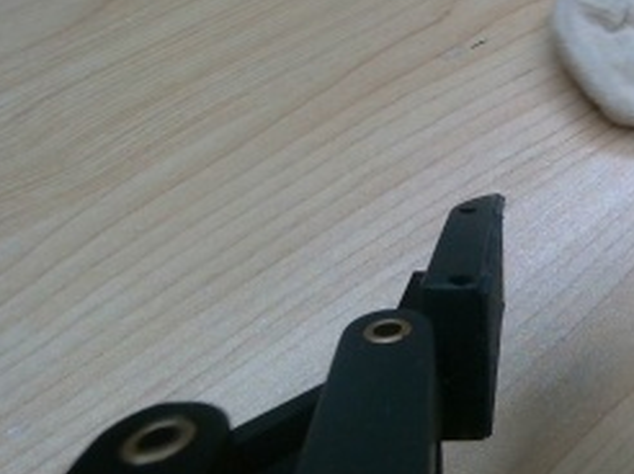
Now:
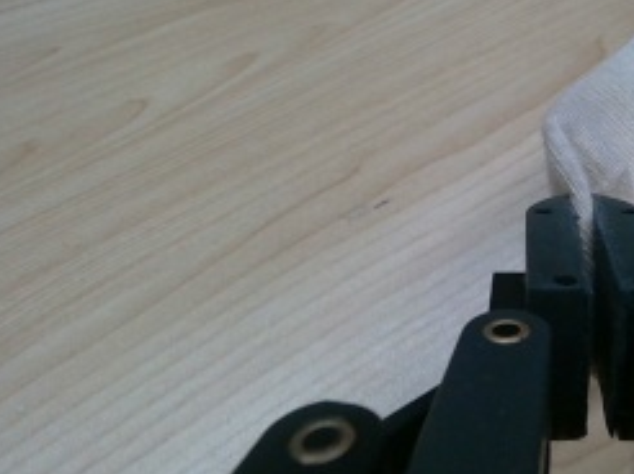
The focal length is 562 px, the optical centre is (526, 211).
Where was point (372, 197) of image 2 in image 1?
[467, 37]
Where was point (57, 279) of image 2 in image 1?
[156, 114]
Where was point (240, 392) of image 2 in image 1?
[354, 215]
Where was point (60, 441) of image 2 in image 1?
[181, 256]
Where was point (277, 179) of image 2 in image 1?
[365, 22]
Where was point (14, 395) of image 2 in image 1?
[130, 215]
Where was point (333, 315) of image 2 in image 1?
[440, 146]
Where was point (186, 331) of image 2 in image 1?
[291, 160]
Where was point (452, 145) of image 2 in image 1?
out of view
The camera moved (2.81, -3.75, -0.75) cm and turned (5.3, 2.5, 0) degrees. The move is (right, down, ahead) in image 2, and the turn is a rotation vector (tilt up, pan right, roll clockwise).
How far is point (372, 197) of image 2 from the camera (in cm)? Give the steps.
Same point in image 1: (467, 37)
Lens distortion: small
With the camera's turn undone = (467, 37) rotated by (-5.3, -2.5, 0) degrees = (444, 92)
Shift in y = 92 - 197 = -105 px
Pixels from centre = 92 - 211 = -119 px
Depth = (focal length * move down - pixels from centre * move ahead) / shift = (562 * (-3.75) - (-119) * (-0.75)) / (-105) = (-2107.5 - 89.25) / (-105) = -2196.75 / (-105) = 20.9 cm
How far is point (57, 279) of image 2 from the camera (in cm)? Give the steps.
Same point in image 1: (156, 114)
Lens distortion: small
With the camera's turn undone = (156, 114) rotated by (-5.3, -2.5, 0) degrees = (124, 165)
Shift in y = 165 - 279 = -114 px
Pixels from centre = 165 - 211 = -46 px
Depth = (focal length * move down - pixels from centre * move ahead) / shift = (562 * (-3.75) - (-46) * (-0.75)) / (-114) = (-2107.5 - 34.5) / (-114) = -2142 / (-114) = 18.8 cm
